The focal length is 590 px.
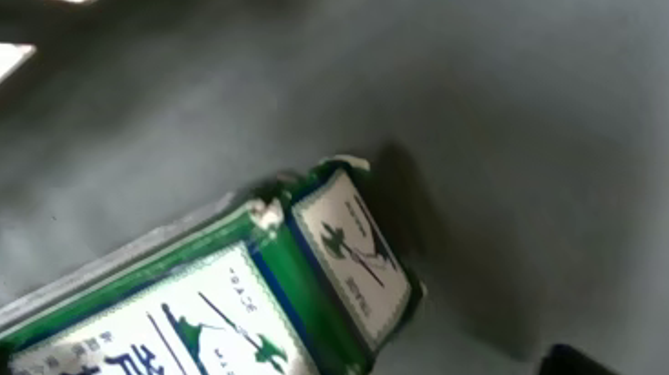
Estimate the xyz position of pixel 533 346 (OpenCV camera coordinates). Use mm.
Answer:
(36, 29, 113)

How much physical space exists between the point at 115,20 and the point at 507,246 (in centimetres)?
8.0

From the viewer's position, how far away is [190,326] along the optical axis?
8.4 centimetres

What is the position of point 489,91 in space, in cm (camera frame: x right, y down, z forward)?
(2.5, -1.6, 10.0)

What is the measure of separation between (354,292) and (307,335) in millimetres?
10

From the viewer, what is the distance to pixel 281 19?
10.0cm

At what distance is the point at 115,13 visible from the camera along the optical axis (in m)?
0.098

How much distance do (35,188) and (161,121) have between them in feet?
0.104

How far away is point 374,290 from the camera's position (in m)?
0.092

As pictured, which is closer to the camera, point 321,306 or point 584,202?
point 321,306

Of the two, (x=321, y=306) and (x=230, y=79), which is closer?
(x=321, y=306)

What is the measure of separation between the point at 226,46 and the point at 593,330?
8.2 centimetres

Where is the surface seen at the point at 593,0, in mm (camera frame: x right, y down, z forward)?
(40, -29, 94)

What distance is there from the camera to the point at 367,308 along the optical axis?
0.291ft

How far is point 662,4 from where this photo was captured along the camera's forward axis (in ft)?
0.306

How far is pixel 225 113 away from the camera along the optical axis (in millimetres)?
106

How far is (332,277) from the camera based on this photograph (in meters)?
0.084

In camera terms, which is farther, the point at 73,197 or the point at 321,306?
the point at 73,197

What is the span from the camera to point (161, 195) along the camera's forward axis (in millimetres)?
111

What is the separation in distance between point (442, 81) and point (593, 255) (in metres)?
0.040
